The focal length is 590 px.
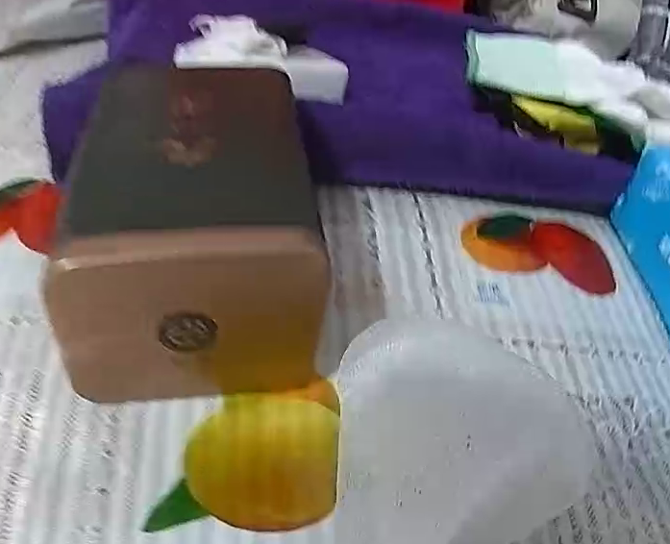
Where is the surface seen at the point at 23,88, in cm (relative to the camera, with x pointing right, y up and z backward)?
(-19.7, 12.9, -33.0)

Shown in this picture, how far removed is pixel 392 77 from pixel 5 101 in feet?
0.807

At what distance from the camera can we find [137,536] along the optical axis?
0.494ft

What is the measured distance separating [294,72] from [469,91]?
140mm

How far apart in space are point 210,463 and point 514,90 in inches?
10.65

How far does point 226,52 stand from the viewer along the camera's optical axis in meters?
0.281

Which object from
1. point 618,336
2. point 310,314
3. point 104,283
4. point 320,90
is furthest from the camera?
point 320,90

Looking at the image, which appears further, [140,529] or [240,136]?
[240,136]

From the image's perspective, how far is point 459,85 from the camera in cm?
38.8

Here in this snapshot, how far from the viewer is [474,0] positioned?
476 millimetres

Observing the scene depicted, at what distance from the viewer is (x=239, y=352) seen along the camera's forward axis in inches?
7.00

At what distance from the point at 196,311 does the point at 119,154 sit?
60mm

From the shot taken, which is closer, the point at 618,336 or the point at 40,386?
the point at 40,386

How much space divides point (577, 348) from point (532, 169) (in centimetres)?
9.9

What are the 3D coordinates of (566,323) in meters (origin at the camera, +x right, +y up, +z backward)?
(0.101, -0.020, -0.245)

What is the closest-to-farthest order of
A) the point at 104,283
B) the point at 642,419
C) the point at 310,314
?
the point at 104,283 → the point at 310,314 → the point at 642,419

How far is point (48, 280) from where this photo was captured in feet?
0.473

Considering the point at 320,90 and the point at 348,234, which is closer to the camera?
the point at 348,234

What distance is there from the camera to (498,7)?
474 mm

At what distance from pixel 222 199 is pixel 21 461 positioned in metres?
0.102

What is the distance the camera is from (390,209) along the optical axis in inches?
10.95

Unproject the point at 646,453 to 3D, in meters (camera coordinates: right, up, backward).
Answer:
(0.122, -0.066, -0.200)

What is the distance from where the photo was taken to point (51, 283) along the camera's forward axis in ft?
0.475
